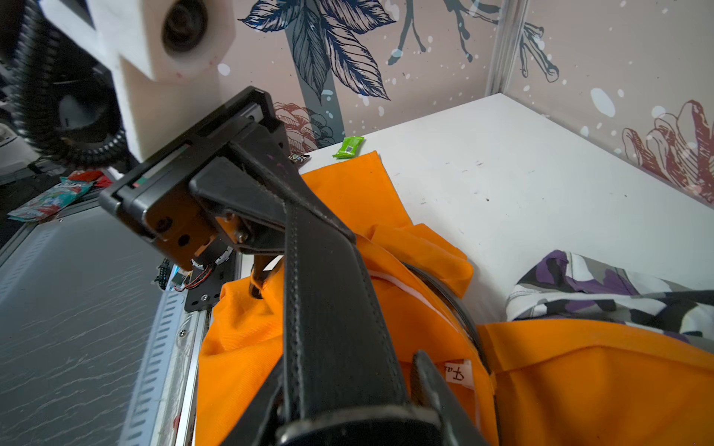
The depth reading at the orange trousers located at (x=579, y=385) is 0.202 metres.
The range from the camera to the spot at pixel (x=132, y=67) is 0.085 metres.
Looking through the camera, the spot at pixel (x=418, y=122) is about 0.656 metres away.
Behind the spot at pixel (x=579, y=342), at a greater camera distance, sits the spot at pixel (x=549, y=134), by 0.327 metres.
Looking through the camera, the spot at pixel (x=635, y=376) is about 0.193 metres away.
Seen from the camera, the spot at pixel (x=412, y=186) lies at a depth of 0.499 metres.
